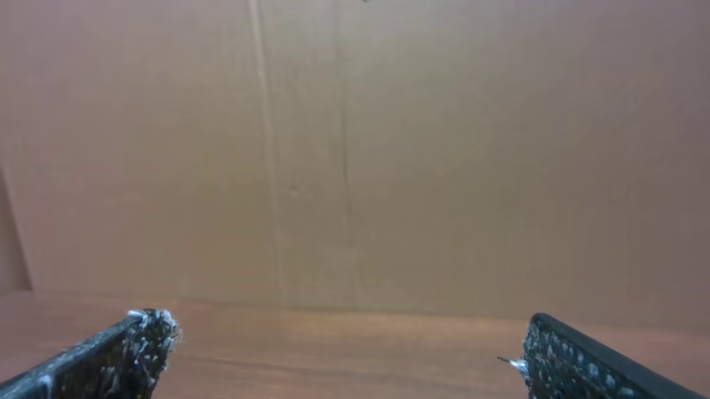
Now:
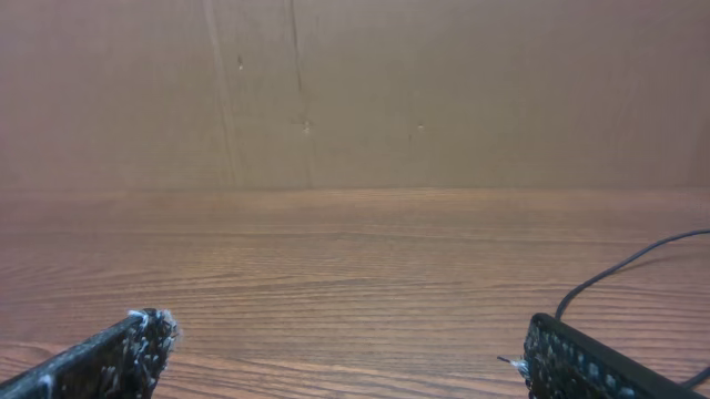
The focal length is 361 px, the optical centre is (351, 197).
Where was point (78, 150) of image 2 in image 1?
[141, 259]
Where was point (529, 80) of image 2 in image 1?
[584, 213]
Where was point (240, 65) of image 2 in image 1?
[293, 191]
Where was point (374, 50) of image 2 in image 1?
[421, 181]
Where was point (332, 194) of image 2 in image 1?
[377, 319]
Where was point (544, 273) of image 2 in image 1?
out of view
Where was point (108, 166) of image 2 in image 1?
[165, 275]
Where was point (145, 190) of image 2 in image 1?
[196, 300]
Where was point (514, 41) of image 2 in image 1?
[564, 176]
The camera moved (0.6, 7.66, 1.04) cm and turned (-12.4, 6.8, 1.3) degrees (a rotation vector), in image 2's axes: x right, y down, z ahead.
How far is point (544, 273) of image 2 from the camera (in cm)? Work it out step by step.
In image 1: out of view, so can't triangulate
Depth by eye ~ 39.7 cm
